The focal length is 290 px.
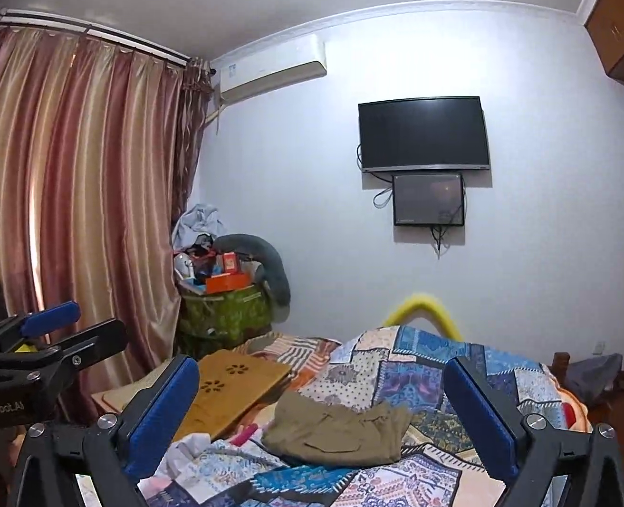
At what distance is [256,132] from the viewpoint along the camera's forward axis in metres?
1.99

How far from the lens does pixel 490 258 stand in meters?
1.41

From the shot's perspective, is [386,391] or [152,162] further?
[152,162]

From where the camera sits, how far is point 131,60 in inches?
56.55

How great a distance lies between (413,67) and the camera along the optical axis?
1476 millimetres

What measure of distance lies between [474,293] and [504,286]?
0.19 meters

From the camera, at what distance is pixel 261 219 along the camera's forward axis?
200.7 centimetres

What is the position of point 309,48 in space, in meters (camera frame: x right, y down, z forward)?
(-0.028, -1.364, 1.601)

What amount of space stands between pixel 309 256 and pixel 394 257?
1.788 feet

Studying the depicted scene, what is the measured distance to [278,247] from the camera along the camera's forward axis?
77.40 inches

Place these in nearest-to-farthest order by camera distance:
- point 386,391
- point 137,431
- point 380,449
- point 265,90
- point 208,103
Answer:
1. point 137,431
2. point 380,449
3. point 386,391
4. point 265,90
5. point 208,103

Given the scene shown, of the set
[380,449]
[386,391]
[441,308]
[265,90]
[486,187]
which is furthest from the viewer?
[265,90]

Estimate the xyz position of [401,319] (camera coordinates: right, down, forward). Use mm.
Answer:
(523, 379, 1632)

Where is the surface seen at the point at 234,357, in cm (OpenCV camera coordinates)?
(-29.5, 38.6, 103.1)

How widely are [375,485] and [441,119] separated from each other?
1.65 m

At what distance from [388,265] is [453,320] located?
50.4cm

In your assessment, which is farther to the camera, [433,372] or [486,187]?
[486,187]

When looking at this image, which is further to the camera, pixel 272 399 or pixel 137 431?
pixel 272 399

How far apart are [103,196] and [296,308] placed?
1.45 metres

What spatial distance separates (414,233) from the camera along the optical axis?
5.215ft

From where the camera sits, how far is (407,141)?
58.67 inches

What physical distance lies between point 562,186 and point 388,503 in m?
1.75

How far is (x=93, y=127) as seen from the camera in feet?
4.18
